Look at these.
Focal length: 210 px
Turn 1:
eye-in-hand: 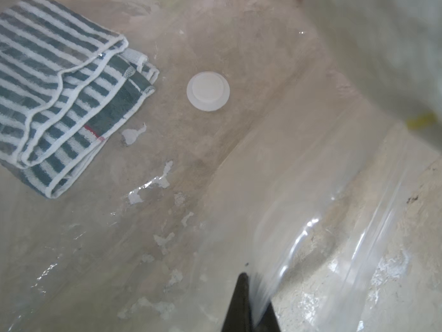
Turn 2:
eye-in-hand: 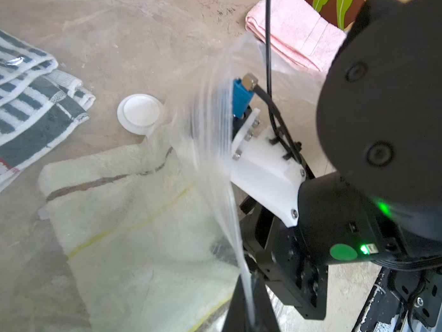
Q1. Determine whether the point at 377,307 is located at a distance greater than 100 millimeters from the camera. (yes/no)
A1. Yes.

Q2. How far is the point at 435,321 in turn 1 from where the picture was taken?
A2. 187 millimeters.

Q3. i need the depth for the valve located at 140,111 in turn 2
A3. 304 millimeters.

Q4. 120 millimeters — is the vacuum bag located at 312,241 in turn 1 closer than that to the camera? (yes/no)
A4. No.

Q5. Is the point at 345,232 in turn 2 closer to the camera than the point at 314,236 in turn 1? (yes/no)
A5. Yes.

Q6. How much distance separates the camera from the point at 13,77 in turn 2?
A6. 279 millimeters.

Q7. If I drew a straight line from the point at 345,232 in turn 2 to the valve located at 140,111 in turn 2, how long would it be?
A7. 278 millimeters.

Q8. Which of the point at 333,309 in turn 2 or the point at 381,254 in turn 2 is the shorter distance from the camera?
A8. The point at 381,254 in turn 2.

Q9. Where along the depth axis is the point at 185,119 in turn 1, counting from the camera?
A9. 280 millimeters.

